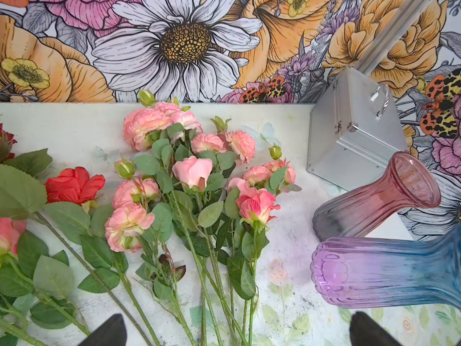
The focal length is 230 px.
> Which one's further back, the rose-tinted vase at (349, 216) or the red rose at (72, 188)?
The rose-tinted vase.
> Is the breadth of the red rose at (72, 188) smaller than 10 centimeters?
Yes.
> i need the depth for the silver case at (355, 139)
50.5 centimeters.
